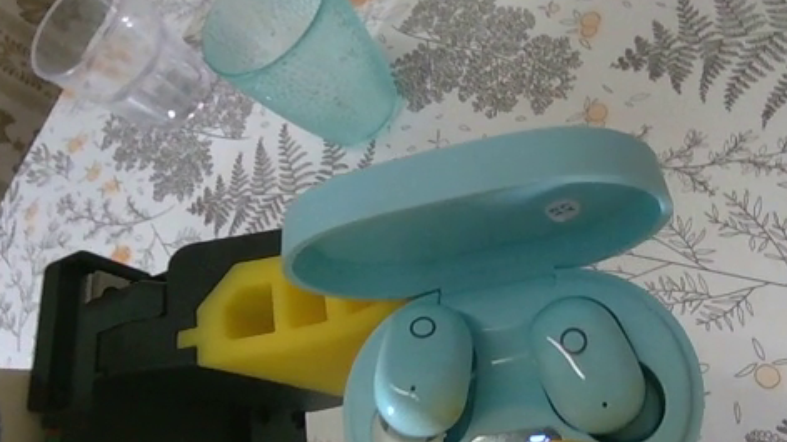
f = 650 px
1. Measure the width of the pale blue earbud seen at (422, 374) from the image. (Unit: centimeters) Number only.
1.5
2. What would a ruler say the pale blue earbud seen at (422, 374) is, lengthwise? (Unit: centimeters) Number only.
2.2
3. Camera-to-pale blue pebble-shaped charging case seen at (482, 229) range? (Unit: centimeters) Number only.
10.1
4. Length of the straight line joining the pale blue pebble-shaped charging case seen at (482, 229) and the case lid seen at (522, 204)? (Unit: centimeters) Number only.
1.0
